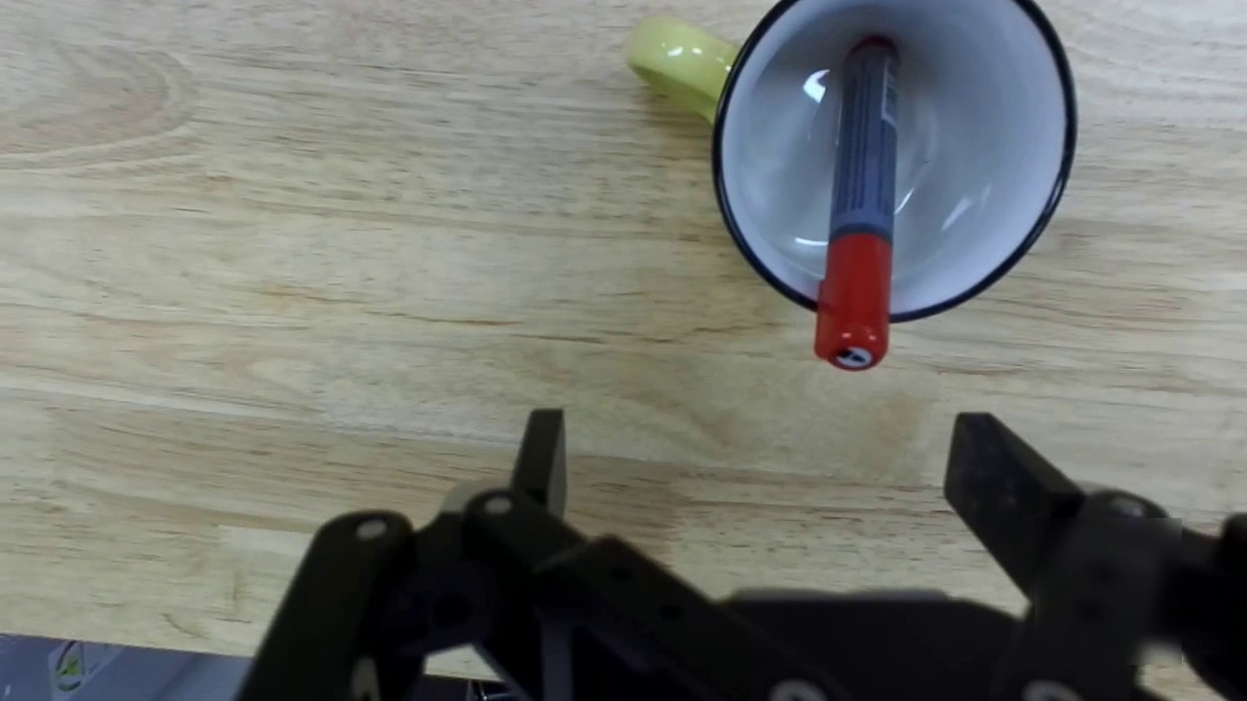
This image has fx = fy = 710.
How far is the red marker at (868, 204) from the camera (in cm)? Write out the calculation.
Real size: about 1.7 cm
Endpoints: (833, 202), (894, 206)
Size in pixels = sqrt((894 - 833)^2 + (206 - 202)^2) = 61 px
Distance = focal length * real size / size in pixels = 710 * 1.7 / 61 = 19.8 cm
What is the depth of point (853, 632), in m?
0.090
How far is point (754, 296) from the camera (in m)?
0.291
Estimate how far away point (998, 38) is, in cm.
19.2
